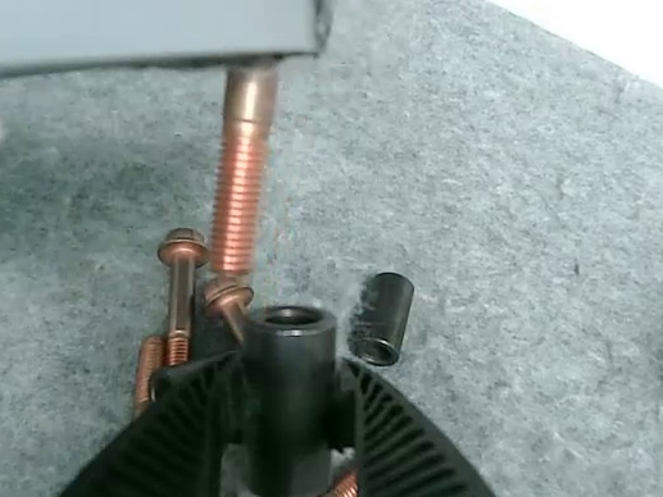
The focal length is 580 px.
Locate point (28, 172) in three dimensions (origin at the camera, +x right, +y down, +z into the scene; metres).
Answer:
(-0.129, -0.033, 0.246)

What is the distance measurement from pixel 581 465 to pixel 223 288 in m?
0.140

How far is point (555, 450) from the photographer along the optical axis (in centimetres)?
20.5

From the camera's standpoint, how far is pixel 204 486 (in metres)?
0.087

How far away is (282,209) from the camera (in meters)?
0.259

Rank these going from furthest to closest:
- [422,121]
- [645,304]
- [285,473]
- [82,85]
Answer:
1. [422,121]
2. [82,85]
3. [645,304]
4. [285,473]

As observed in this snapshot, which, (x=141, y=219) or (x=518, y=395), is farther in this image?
(x=141, y=219)

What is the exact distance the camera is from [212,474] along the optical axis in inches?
3.61

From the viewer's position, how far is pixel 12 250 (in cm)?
21.9

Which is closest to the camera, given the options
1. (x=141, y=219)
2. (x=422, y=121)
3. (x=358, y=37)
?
(x=141, y=219)

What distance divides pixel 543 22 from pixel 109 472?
444 mm

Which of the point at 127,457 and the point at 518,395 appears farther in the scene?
the point at 518,395

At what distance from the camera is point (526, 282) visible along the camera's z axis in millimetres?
257

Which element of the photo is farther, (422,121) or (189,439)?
(422,121)

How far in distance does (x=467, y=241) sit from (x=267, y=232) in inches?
3.63

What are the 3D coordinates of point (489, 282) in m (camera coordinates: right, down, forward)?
(0.068, 0.015, 0.252)

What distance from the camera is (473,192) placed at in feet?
0.956

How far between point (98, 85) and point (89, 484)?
10.11 inches

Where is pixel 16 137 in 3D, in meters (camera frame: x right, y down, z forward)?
(-0.141, -0.050, 0.259)

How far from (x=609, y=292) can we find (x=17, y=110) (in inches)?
11.20

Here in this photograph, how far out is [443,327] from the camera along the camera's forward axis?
23.1 centimetres

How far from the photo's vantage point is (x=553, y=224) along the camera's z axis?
0.287 m

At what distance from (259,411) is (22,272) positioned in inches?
5.62
